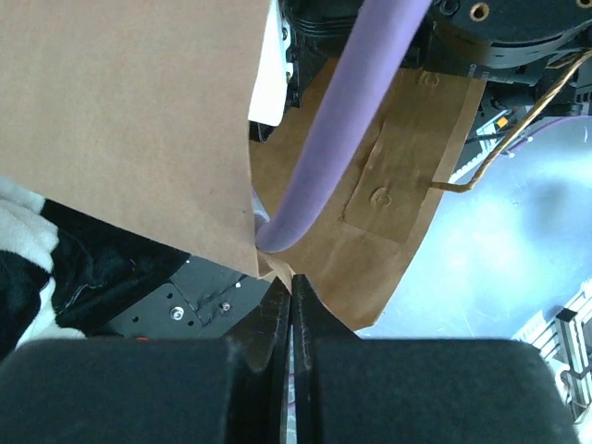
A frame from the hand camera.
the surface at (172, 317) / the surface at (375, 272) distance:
11.0 in
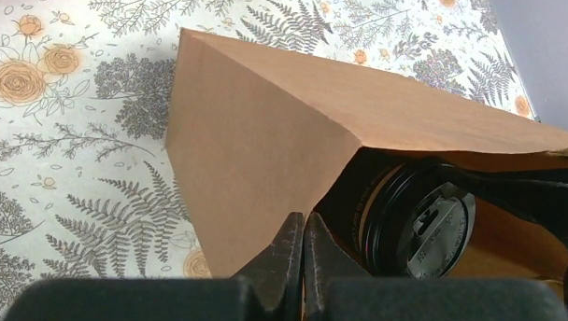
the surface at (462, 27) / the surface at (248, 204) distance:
24.6 in
